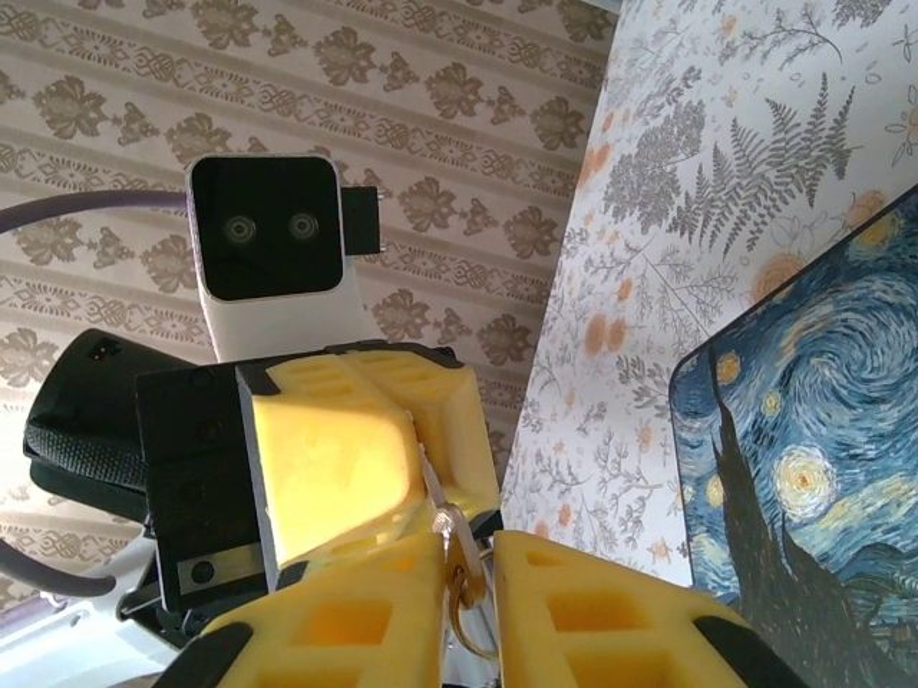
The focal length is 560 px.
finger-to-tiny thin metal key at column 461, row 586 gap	0.009 m.
